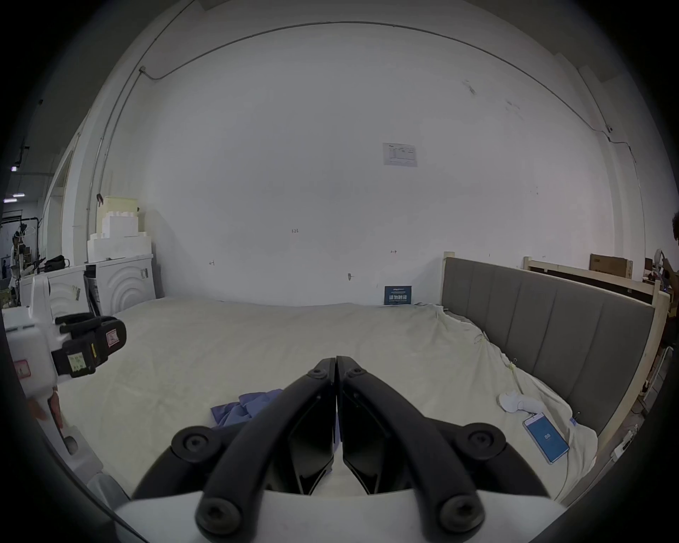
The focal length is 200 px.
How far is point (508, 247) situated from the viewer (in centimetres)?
116.0

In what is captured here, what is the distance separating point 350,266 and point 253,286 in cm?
65.7

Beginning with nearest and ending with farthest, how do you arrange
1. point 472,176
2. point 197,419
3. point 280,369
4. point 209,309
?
point 197,419 → point 280,369 → point 209,309 → point 472,176

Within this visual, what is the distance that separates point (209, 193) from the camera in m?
1.179

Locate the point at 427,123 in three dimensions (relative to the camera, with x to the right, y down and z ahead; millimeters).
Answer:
(606, -1034, 1062)

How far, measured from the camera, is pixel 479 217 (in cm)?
114.6

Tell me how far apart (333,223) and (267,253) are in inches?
18.19

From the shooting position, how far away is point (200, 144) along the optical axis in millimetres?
1117

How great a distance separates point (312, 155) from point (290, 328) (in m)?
1.027

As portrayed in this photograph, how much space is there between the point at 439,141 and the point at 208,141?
1.692 m

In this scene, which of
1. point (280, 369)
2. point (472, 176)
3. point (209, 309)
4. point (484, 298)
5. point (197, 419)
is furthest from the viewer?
point (472, 176)

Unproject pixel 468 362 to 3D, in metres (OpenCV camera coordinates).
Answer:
(0.406, 0.286, 0.507)

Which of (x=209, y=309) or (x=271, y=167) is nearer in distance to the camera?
(x=209, y=309)

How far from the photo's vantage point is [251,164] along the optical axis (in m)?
1.145

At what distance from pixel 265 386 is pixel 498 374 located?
2.183 feet

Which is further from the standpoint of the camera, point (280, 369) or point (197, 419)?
point (280, 369)

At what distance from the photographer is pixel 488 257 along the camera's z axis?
1179mm

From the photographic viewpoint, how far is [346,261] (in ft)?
4.006

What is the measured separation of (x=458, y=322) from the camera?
77.1 centimetres

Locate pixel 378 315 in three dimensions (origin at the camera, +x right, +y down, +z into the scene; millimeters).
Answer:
(203, 224, 1016)

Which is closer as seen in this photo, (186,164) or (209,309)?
(209,309)

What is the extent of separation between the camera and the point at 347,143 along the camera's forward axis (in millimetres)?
1111

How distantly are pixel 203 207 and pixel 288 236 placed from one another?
2.338ft
